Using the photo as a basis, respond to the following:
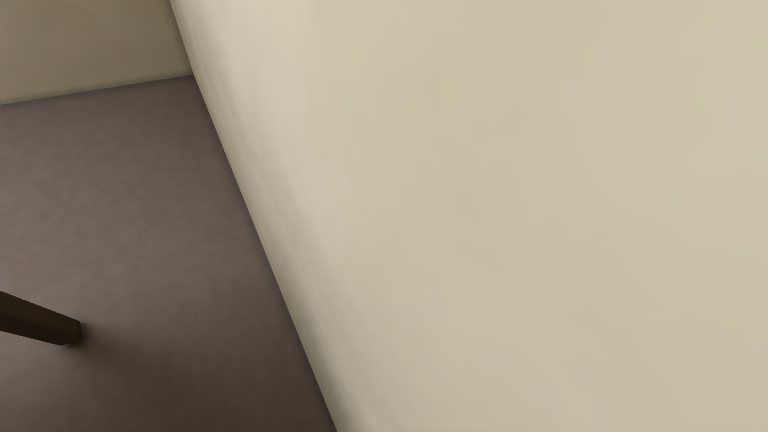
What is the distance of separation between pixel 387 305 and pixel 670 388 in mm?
164

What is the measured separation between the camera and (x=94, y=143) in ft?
4.44

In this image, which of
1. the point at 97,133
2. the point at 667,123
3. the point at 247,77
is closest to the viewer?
the point at 667,123

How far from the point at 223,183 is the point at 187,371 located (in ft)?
2.26

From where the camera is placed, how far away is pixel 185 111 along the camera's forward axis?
1511 mm

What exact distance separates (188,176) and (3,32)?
721 millimetres

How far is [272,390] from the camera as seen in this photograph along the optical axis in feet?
3.56

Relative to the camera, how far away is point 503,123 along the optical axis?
0.09 metres

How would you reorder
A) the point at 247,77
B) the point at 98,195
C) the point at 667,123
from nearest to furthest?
the point at 667,123
the point at 247,77
the point at 98,195

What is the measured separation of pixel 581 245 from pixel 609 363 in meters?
0.03

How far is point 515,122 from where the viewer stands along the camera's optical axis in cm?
8.7

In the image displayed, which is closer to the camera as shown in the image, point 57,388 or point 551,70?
point 551,70

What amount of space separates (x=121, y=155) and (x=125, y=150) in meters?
0.03

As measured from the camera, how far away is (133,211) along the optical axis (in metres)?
1.26

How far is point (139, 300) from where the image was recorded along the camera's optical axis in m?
1.13

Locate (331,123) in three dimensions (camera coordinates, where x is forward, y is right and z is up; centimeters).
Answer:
(20.5, -3.1, 5.5)

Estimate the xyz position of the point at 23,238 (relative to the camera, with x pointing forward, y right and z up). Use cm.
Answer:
(114.4, -118.9, -7.4)

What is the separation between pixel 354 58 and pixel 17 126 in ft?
6.01

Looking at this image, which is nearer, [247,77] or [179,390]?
[247,77]

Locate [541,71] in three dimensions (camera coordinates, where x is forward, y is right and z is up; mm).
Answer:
(76, 35, 32)

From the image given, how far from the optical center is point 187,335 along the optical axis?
1.11 meters

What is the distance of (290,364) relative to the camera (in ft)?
3.71

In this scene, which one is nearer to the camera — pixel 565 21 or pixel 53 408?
pixel 565 21
